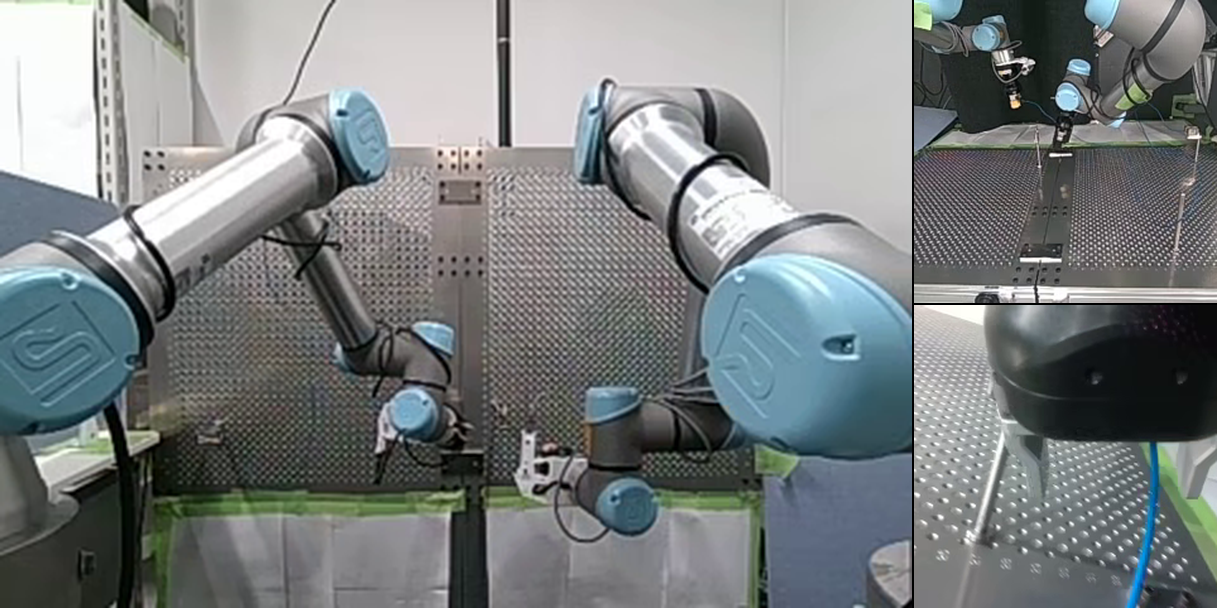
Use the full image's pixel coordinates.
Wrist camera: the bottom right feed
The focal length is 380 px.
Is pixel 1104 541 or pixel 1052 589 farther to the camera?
pixel 1104 541

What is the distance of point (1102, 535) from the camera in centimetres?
31.5

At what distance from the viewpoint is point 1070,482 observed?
1.226 feet

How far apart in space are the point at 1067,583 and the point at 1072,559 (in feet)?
0.091

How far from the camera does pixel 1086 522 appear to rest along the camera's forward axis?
0.323m

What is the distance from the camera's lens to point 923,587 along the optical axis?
221mm

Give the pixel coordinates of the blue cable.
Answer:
(1150,518)

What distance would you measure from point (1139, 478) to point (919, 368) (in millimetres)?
309

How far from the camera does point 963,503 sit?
0.970ft

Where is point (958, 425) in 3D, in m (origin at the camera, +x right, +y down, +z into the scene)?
(-0.109, -0.032, 0.403)

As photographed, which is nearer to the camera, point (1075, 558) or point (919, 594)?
point (919, 594)

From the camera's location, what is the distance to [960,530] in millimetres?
270

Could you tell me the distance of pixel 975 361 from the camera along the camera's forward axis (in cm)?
60.0

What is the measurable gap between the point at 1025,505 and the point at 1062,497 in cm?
4.0

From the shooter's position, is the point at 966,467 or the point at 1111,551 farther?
the point at 966,467

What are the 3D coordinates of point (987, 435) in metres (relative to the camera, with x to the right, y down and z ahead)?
(-0.080, -0.021, 0.403)

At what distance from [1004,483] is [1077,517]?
0.231ft

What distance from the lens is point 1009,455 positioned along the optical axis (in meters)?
0.383
